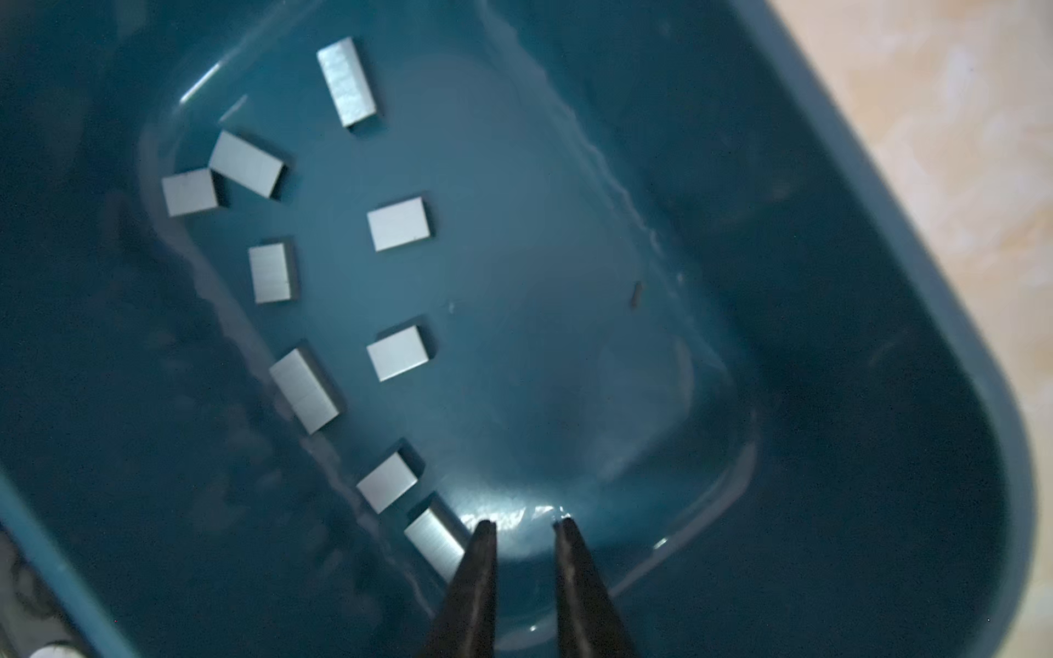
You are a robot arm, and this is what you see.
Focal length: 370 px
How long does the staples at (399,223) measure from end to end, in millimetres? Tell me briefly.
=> Judging from the image, the staples at (399,223) is about 20 millimetres long.
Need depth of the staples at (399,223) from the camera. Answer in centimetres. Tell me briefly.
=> In this image, the depth of the staples at (399,223) is roughly 12 centimetres.
